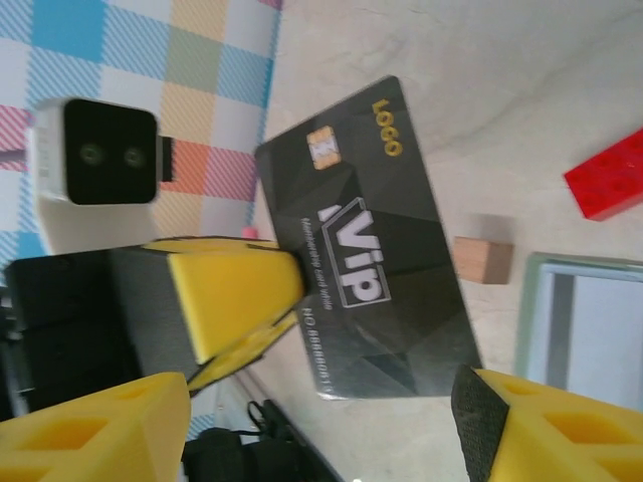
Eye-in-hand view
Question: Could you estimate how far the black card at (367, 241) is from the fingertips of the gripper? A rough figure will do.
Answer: Approx. 4 centimeters

